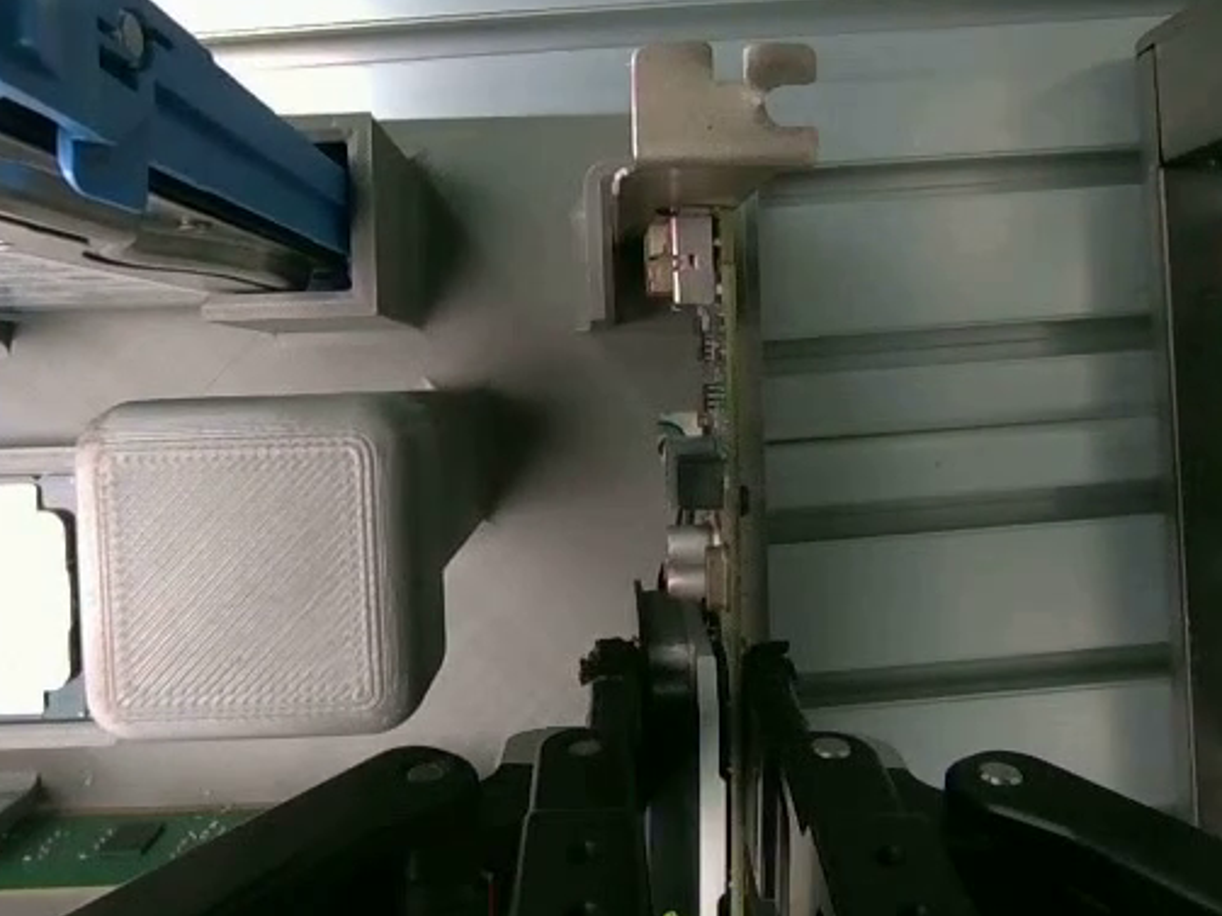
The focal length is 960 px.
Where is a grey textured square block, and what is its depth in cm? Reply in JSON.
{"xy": [236, 562], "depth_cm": 7.8}
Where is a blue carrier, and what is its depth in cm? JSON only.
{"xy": [88, 64], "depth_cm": 8.5}
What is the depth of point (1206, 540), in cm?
20.9
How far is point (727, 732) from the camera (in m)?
0.14
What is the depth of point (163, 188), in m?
0.11
